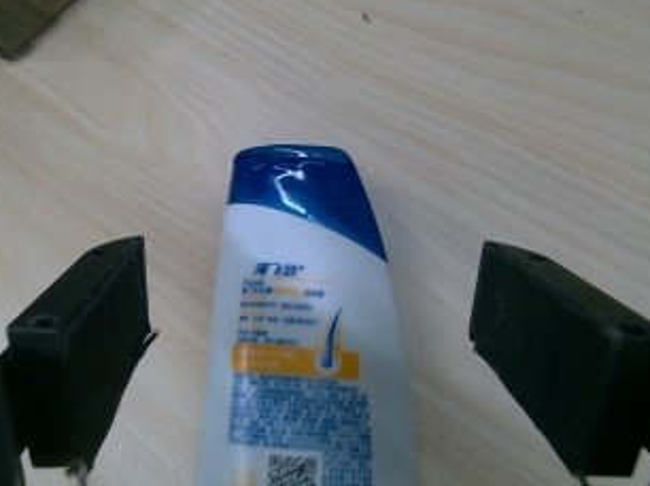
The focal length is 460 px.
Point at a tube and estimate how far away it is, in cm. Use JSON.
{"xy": [306, 414], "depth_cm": 12.0}
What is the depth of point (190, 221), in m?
0.180
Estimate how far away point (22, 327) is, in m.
0.064
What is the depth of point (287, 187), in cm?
14.2
